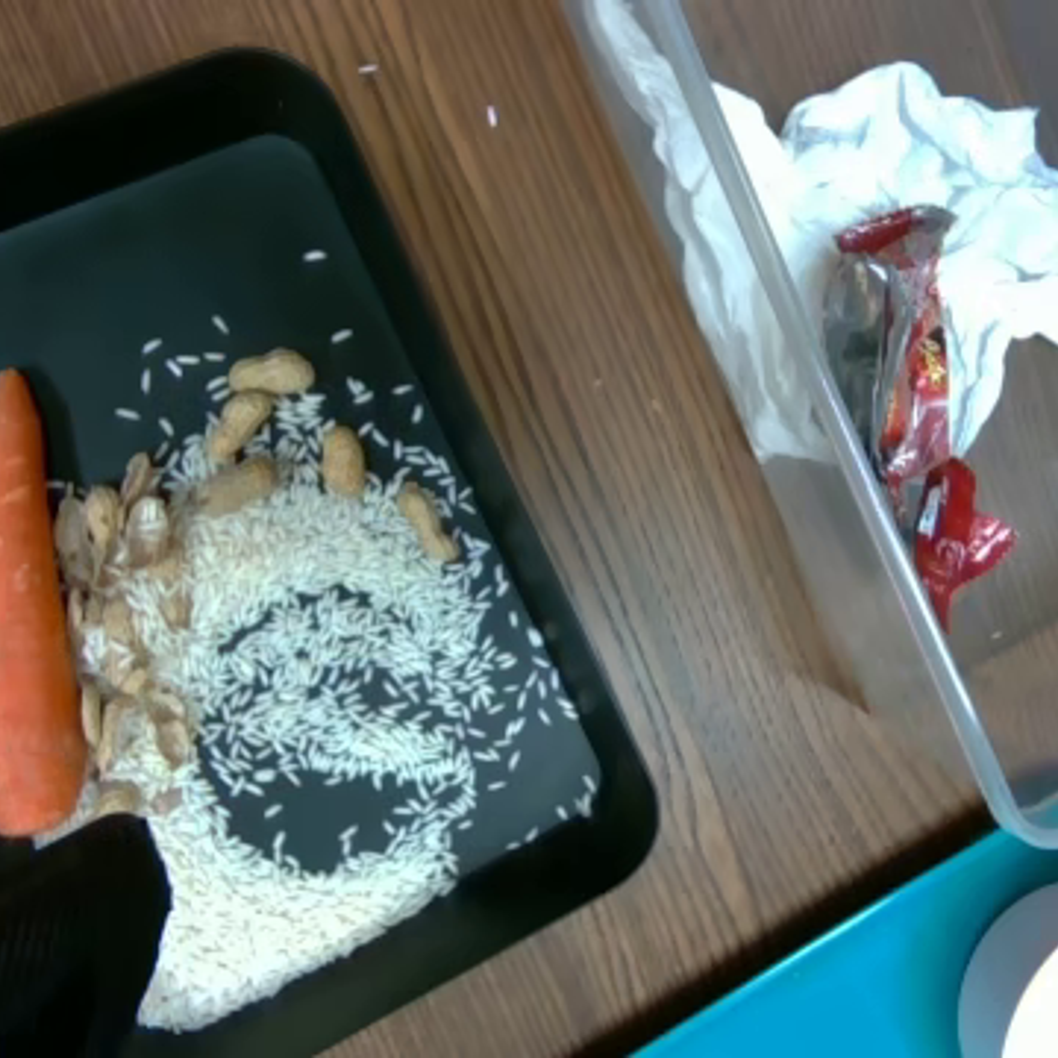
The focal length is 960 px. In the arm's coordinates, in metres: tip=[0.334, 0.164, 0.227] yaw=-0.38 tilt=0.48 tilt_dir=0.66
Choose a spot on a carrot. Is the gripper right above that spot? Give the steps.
Carrot: pixel (24, 750)
Going straight down, the gripper lands at: (439, 600)
Gap right in the image ≈ -0.118 m
Gap up in the image ≈ -0.039 m
Image right, in the arm's axes = (cos(yaw), sin(yaw)) = (cos(-0.38), sin(-0.38)) = (0.929, -0.371)
Image up, in the arm's axes = (-sin(yaw), cos(yaw)) = (0.371, 0.929)
Move = gap right × image right + gap up × image up = -0.118 × (0.929, -0.371) + (-0.039) × (0.371, 0.929) = (-0.124, 0.008) m
Goal = tip + move = (0.334, 0.164) + (-0.124, 0.008) = (0.210, 0.172) m
Length of the move = √((-0.124)² + 0.008²) = 0.124 m
Lined up (within 0.02 m)? 0.124 ≥ 0.02, so no
